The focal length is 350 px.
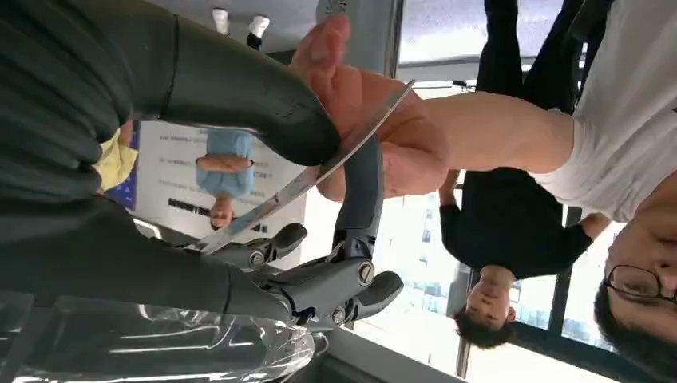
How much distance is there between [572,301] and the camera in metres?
2.84

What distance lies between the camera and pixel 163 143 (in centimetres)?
465.0

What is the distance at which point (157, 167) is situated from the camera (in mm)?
4751

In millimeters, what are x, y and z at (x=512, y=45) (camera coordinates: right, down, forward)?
(675, -578, 1334)

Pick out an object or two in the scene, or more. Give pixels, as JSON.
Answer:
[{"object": "thin card", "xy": [319, 171]}]

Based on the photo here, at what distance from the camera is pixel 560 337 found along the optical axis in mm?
2861

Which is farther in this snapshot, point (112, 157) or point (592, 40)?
point (112, 157)

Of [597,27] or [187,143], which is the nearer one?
[597,27]

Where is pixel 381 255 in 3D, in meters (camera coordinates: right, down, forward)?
(0.492, 0.716, 4.013)

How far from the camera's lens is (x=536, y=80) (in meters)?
1.28

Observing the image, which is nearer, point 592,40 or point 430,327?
point 592,40

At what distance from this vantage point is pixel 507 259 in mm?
1331

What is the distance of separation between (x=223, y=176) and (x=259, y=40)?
114.4cm

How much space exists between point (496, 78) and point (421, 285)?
9.285ft

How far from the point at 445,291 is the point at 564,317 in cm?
106.9

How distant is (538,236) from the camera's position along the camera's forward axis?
1280 millimetres

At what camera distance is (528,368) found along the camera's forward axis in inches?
119.87

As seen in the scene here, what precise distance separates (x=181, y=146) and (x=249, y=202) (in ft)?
4.75
